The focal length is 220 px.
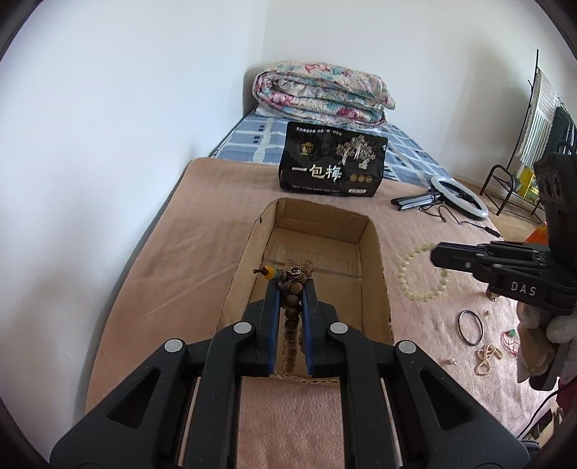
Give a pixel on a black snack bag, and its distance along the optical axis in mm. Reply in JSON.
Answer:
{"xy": [332, 162], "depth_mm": 450}

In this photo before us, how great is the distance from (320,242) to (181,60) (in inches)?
18.41

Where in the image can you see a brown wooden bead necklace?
(293,318)

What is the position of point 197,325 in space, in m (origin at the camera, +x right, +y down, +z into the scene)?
(-0.112, 0.112, 0.244)

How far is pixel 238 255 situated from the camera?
33.4 centimetres

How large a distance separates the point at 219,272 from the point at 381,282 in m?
0.219

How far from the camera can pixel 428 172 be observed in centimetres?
76.5

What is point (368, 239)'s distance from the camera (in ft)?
1.104

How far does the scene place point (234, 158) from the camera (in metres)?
0.610

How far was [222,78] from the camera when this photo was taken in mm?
587

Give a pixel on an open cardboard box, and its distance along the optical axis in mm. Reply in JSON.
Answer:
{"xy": [371, 252], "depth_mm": 312}

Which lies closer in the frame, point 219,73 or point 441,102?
point 219,73

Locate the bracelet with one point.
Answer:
(409,285)

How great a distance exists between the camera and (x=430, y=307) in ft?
0.960

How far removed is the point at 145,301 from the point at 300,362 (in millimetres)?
217

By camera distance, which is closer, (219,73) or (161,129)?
(161,129)

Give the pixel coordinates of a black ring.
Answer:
[470, 327]

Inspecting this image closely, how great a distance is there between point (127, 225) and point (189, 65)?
37.4 centimetres

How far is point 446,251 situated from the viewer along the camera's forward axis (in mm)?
156

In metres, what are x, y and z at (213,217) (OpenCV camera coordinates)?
(-0.136, -0.031, 0.392)

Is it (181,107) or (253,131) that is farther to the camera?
(253,131)

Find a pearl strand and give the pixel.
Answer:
(485, 357)

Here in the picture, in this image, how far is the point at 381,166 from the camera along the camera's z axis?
0.463 m
